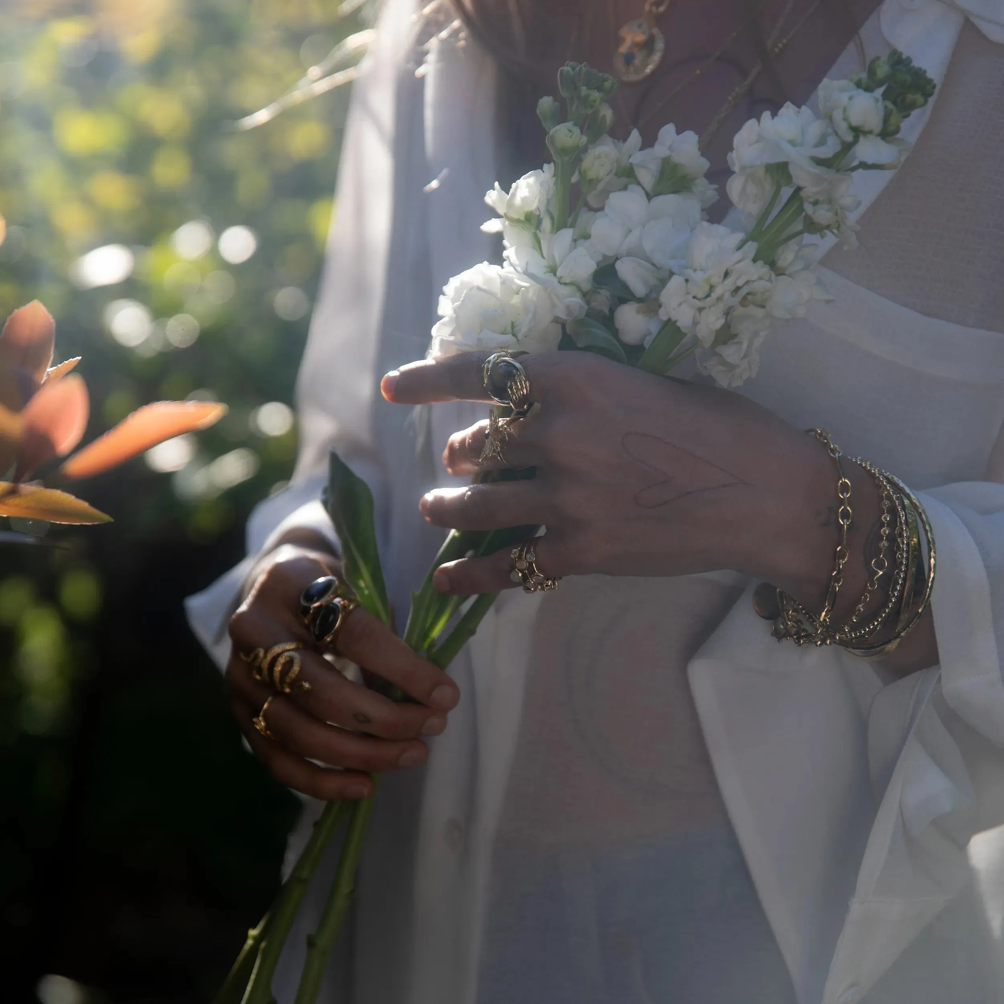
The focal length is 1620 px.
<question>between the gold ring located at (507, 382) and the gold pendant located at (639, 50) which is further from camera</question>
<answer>The gold pendant.</answer>
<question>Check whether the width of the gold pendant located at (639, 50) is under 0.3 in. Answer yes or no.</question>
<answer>No.</answer>
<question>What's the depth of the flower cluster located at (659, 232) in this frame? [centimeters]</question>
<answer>49.5 cm.</answer>
